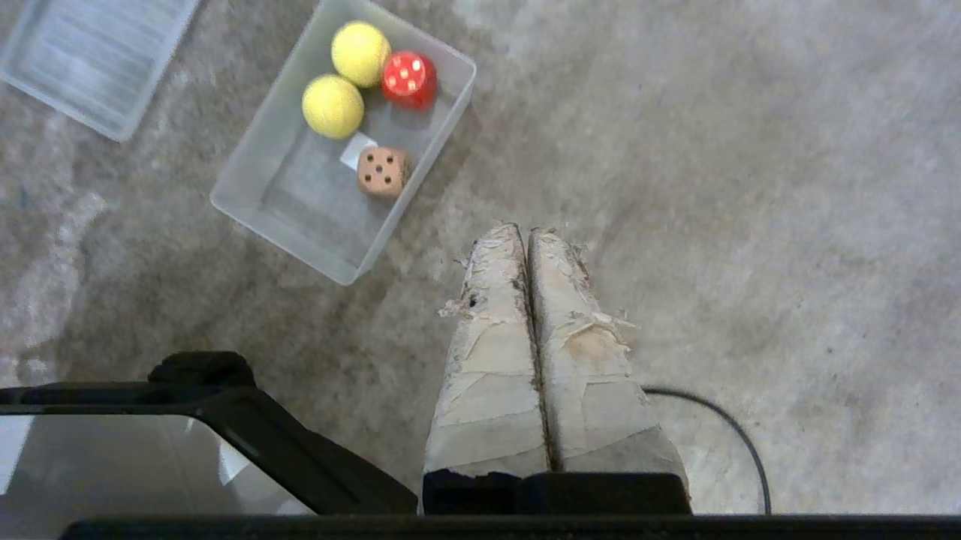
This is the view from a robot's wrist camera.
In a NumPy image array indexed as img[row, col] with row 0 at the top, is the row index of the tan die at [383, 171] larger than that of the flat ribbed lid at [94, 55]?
yes
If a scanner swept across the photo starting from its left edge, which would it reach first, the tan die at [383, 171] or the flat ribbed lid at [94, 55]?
the flat ribbed lid
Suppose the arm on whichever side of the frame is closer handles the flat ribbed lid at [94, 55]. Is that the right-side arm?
no
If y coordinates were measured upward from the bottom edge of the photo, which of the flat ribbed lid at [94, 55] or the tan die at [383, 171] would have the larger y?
the flat ribbed lid
